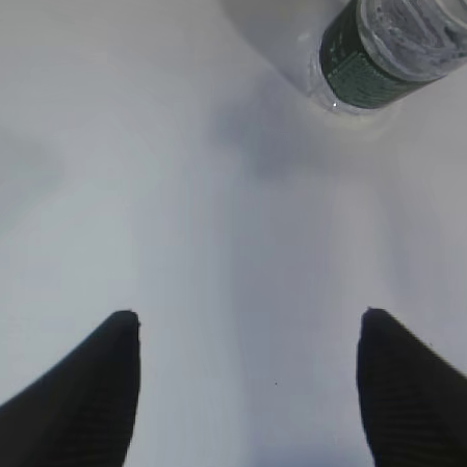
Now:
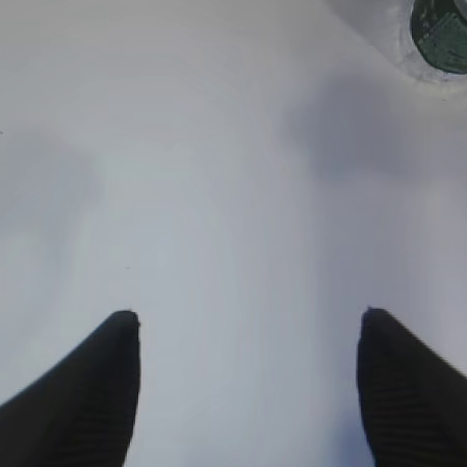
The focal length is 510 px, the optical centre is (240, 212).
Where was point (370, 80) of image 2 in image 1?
[281, 110]
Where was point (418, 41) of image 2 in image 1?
[327, 75]
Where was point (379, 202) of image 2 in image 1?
[290, 236]
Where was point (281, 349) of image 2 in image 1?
[189, 396]
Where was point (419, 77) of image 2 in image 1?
[329, 108]
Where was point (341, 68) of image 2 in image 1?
[251, 96]
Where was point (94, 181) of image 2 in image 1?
out of view
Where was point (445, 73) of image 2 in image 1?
[354, 107]
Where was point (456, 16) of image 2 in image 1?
[363, 55]
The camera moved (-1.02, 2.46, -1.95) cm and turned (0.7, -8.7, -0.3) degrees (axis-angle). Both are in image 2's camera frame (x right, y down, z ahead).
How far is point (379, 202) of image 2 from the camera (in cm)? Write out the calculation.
Match in image 1: (290, 236)
Lens distortion: small
Corrected for the turn = (290, 236) rotated by (-0.7, 8.7, 0.3) degrees = (370, 243)
Disparity in y = 243 - 202 = 41 px
Pixels from centre = 243 - 212 = 31 px
Depth = (focal length · move down - pixels from centre · move ahead) / disparity = (510 · 2.46 - 31 · (-1.95)) / 41 = (1254.6 - (-60.45)) / 41 = 1315.05 / 41 = 32.1 cm
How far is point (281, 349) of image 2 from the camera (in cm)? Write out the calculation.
Match in image 1: (189, 396)
Lens distortion: small
Corrected for the turn = (189, 396) rotated by (-0.7, 8.7, 0.3) degrees = (266, 402)
Disparity in y = 402 - 349 = 53 px
Pixels from centre = 402 - 212 = 190 px
Depth = (focal length · move down - pixels from centre · move ahead) / disparity = (510 · 2.46 - 190 · (-1.95)) / 53 = (1254.6 - (-370.5)) / 53 = 1625.1 / 53 = 30.7 cm
